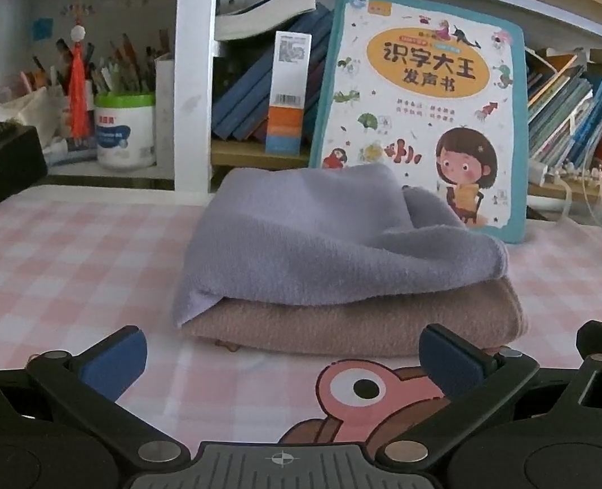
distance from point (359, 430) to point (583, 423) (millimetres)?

About 139 mm

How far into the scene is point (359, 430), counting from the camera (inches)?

About 7.2 in

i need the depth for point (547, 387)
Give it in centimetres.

About 7.6 cm

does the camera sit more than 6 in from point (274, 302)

Yes

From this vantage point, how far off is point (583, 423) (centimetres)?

About 5.7 cm

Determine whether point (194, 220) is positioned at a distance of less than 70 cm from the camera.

Yes

